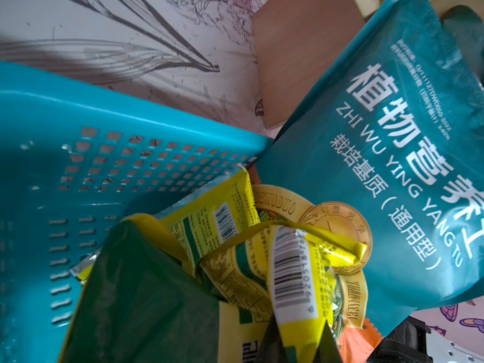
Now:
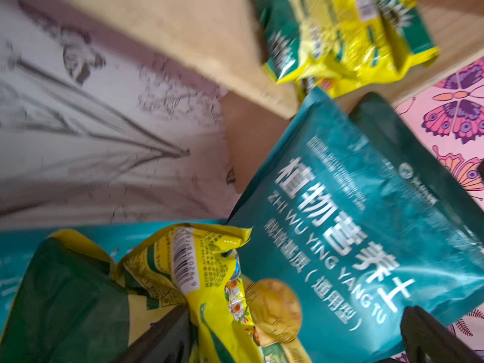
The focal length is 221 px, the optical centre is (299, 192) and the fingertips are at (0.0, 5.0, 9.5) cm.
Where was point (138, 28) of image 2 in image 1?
out of view
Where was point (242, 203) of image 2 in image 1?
[297, 117]
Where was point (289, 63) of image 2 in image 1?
out of view
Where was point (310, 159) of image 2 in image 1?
[394, 66]
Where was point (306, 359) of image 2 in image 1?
[363, 296]
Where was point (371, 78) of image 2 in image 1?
out of view
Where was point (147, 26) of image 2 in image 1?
out of view
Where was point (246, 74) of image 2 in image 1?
out of view
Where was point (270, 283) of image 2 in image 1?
[336, 207]
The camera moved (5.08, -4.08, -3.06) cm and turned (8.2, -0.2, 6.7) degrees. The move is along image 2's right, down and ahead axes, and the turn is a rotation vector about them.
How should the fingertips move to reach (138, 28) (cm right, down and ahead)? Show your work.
Match in image 1: out of view, so can't triangulate
Depth ≈ 10.7 cm
Right of the camera ≈ -7.8 cm
Down from the camera ≈ -7.5 cm
From the fingertips = (right, down, depth) - fingertips = (-7.8, -7.5, 10.7) - (0.0, 5.0, 9.5) = (-7.8, -12.5, 1.2) cm
Between the fingers? no
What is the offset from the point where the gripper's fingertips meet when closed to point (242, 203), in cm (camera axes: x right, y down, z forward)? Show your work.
Match in image 1: (297, 117)
Lens distortion: small, but non-square pixels can throw off triangulation
Depth ≈ 22.8 cm
Right of the camera = (x - centre x) × depth / focal length = (242 - 299) × 22.8 / 221 = -5.9 cm
Down from the camera = (y - centre y) × depth / focal length = (203 - 192) × 22.8 / 221 = 1.1 cm
From the fingertips = (right, down, depth) - fingertips = (-5.9, 1.1, 22.8) - (0.0, 5.0, 9.5) = (-5.9, -3.9, 13.3) cm
Between the fingers? no
